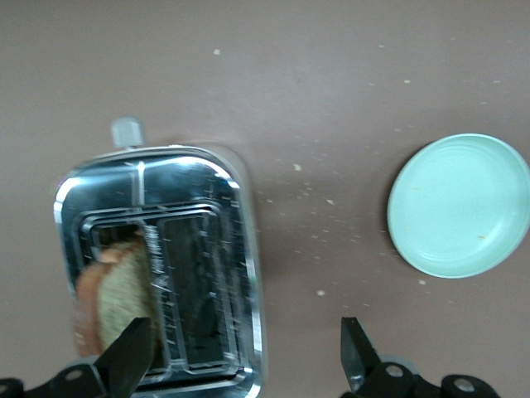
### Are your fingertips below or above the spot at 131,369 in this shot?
above

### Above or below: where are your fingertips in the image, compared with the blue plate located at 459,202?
below

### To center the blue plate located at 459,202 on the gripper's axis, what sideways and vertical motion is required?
right: 27.4 centimeters, up: 3.8 centimeters

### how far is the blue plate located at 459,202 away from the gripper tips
39.4 centimeters

